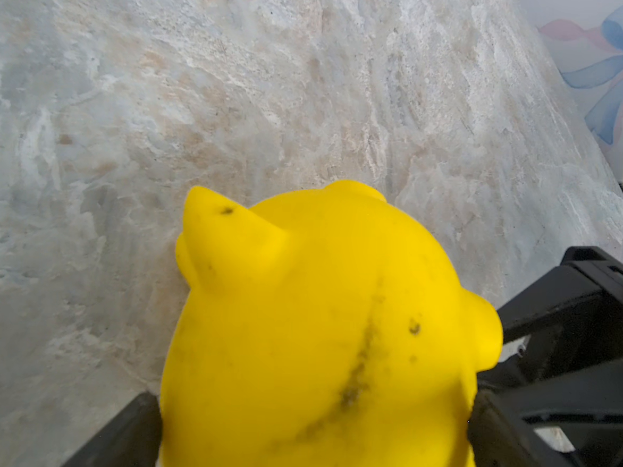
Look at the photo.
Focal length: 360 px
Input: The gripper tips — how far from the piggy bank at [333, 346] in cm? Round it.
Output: approx. 2 centimeters
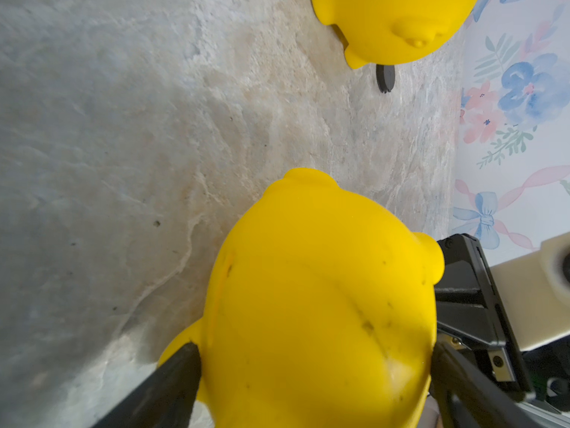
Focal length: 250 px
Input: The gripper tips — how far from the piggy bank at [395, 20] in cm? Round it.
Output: approx. 17 centimeters
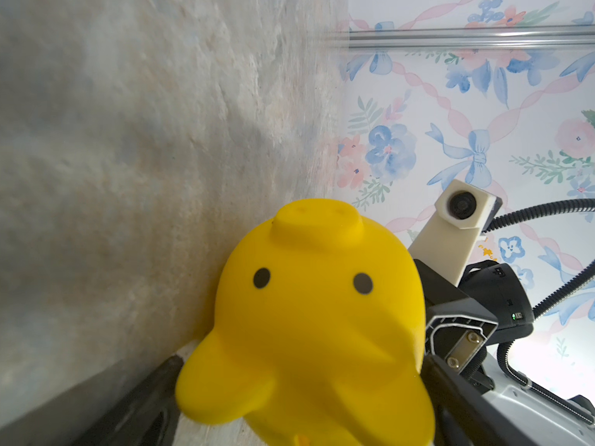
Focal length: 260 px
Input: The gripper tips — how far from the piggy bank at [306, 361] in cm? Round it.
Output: approx. 3 centimeters
